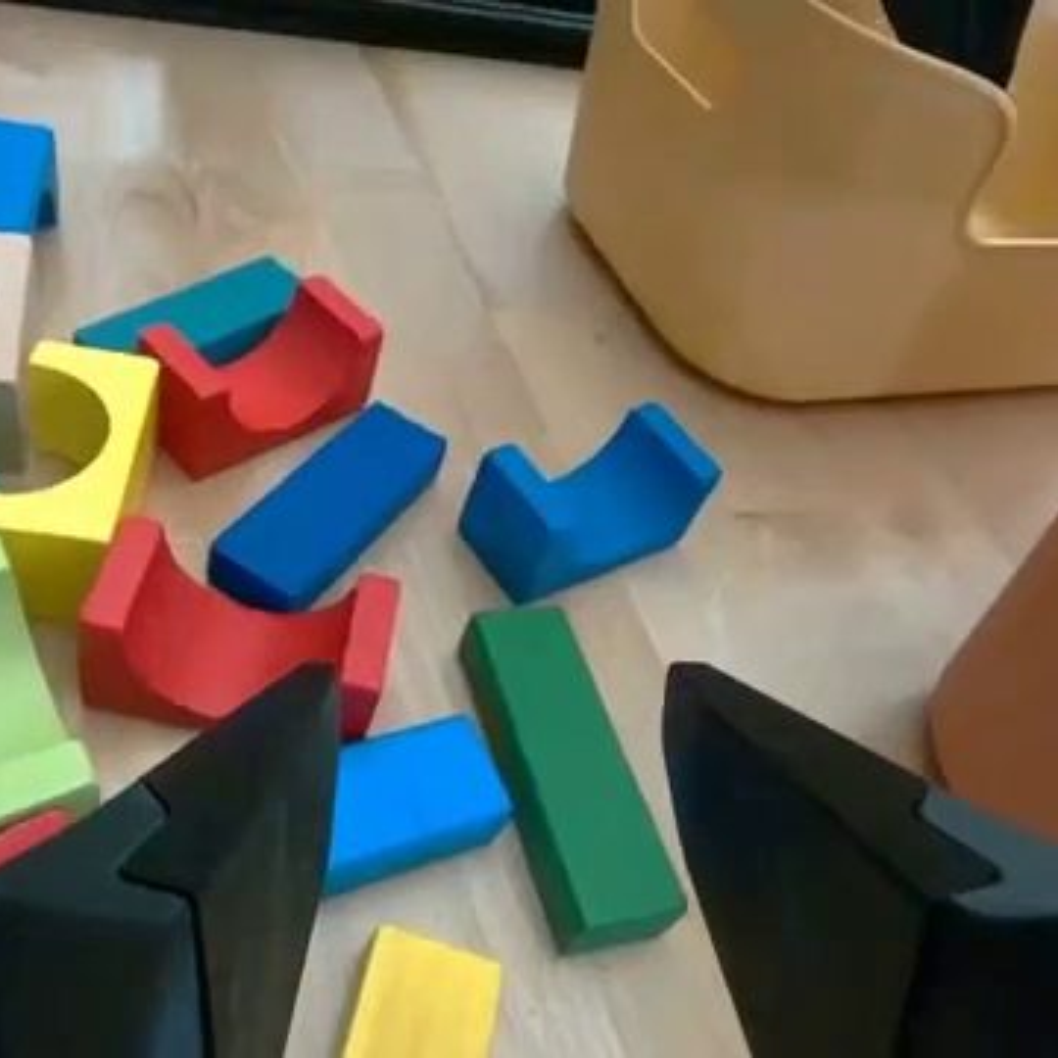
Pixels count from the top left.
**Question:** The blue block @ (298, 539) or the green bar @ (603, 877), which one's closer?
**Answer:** The green bar

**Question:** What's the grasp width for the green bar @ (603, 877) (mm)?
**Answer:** Approximately 24 mm

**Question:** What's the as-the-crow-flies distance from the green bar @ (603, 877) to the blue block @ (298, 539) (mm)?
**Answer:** Approximately 100 mm

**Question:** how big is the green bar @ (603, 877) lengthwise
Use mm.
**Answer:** Approximately 75 mm

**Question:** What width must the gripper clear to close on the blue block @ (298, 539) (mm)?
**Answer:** Approximately 27 mm

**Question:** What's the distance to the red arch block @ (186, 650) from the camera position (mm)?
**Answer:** Approximately 202 mm

